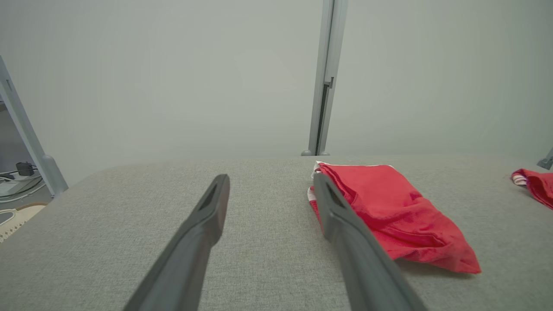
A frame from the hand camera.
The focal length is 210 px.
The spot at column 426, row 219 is 4.5 centimetres above the tabletop.
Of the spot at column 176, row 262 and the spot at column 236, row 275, the spot at column 236, row 275 is lower.
